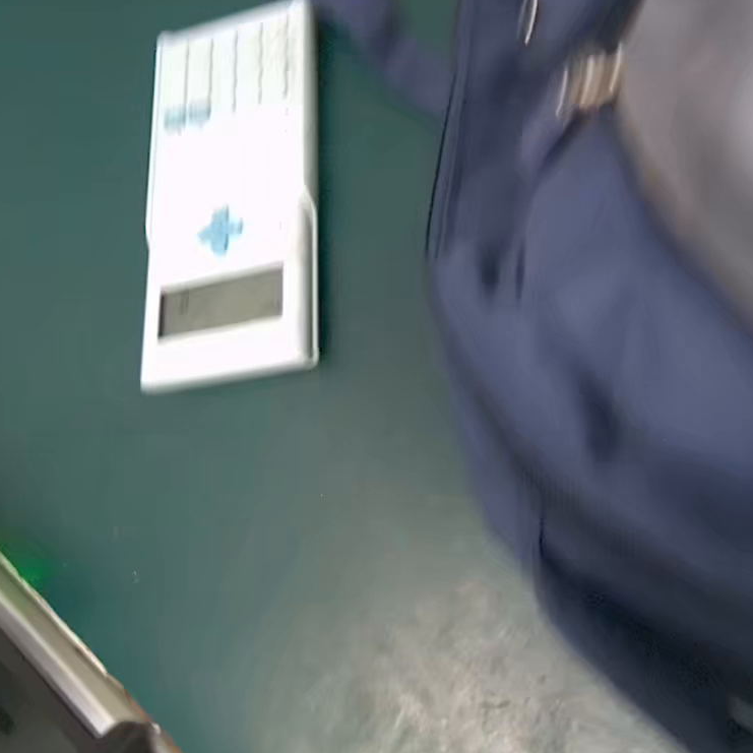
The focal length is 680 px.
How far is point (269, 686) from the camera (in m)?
0.260
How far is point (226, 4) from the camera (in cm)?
34.8
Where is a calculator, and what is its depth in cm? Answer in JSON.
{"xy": [229, 195], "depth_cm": 30.6}
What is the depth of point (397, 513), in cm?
26.1
